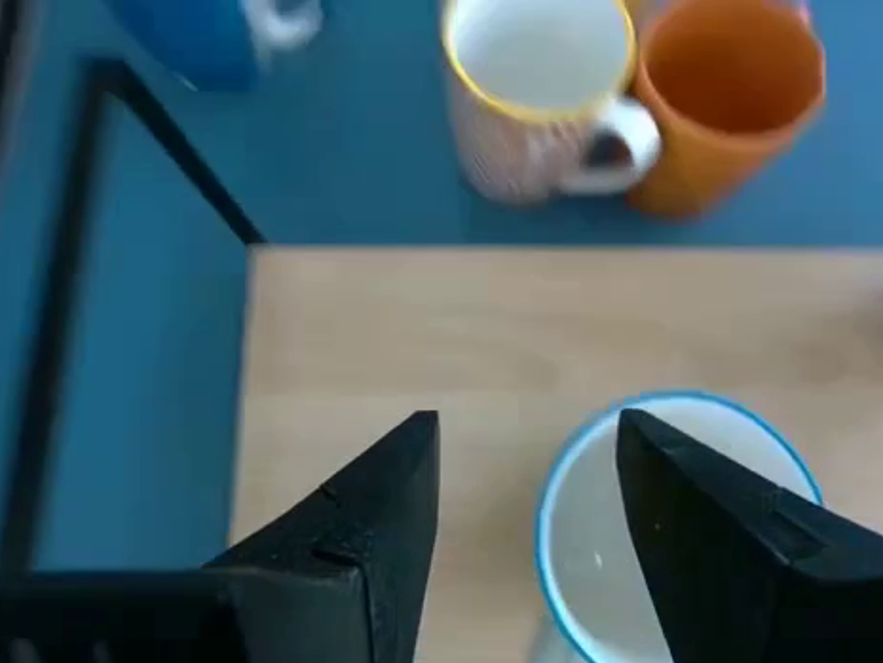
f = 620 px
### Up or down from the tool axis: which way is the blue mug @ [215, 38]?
To aim directly at the blue mug @ [215, 38], the end effector must shift, in its own frame, up.

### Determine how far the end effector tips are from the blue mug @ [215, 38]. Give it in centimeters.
The blue mug @ [215, 38] is 31.2 cm away.

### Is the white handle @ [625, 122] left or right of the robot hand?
Right, that's it.

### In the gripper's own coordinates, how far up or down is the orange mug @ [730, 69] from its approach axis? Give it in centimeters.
The TCP, moving up or down in the gripper's own frame to center on the orange mug @ [730, 69], needs to go 7.2 cm up.

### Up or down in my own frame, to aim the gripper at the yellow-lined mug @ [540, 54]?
Move up.

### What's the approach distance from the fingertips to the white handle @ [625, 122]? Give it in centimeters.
About 19.3 cm along the axis.

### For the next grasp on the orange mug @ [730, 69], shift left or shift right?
Looks like right.

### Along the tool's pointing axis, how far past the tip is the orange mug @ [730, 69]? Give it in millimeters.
I'd say 244 mm.

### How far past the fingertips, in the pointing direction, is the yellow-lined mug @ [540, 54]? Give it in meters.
Looks like 0.211 m.

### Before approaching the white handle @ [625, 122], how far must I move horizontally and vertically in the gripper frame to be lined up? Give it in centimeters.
It's 5.1 cm to the right and 4.8 cm up.

